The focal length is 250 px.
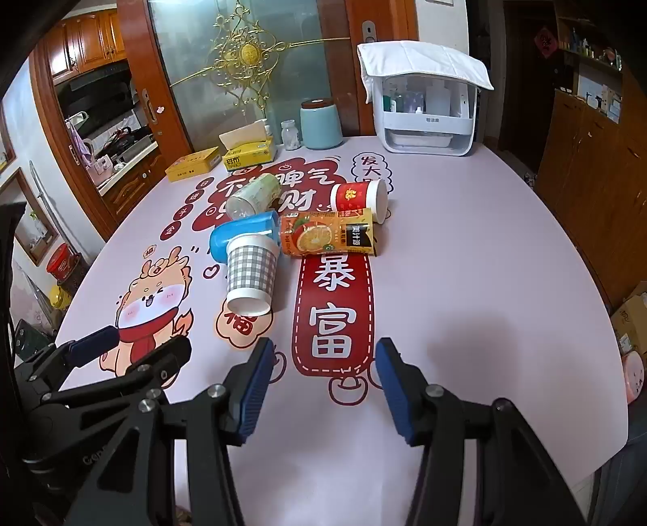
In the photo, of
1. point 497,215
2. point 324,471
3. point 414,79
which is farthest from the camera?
point 414,79

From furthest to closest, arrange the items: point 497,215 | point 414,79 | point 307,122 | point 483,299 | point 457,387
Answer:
point 307,122
point 414,79
point 497,215
point 483,299
point 457,387

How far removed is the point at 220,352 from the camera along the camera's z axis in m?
0.274

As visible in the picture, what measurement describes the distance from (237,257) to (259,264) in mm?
29

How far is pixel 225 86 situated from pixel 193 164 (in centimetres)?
28.3

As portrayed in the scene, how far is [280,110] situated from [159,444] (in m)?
0.832

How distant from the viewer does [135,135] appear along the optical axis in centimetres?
124.5

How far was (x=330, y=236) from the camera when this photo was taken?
31.0 cm

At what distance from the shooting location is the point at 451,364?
23.0 cm

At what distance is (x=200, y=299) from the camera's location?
1.087ft

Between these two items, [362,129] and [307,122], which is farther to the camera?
[362,129]

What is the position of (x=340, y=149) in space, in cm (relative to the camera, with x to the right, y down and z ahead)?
(4.4, -35.0, 60.3)

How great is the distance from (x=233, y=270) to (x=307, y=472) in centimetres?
23.4

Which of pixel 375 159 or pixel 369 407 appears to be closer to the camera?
pixel 369 407

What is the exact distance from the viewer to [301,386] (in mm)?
239

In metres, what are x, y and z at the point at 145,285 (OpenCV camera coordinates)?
(-0.330, 0.012, 0.370)

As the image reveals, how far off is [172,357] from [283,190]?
440 millimetres

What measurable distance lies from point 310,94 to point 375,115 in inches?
9.24

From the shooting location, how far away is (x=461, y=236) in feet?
1.134

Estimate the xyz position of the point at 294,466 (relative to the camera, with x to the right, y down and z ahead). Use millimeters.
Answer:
(-29, 180, 185)

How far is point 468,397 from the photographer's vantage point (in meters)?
0.203

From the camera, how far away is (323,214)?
31.8 centimetres

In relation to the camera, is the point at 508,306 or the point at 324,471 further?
the point at 508,306
